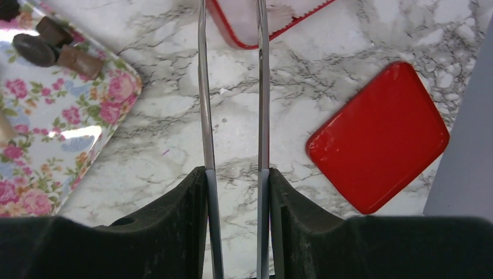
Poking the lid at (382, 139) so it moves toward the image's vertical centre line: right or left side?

right

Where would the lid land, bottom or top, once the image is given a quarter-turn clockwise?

bottom

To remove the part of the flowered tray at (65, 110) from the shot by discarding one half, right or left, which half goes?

left

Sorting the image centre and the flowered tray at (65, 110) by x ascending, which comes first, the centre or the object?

the object

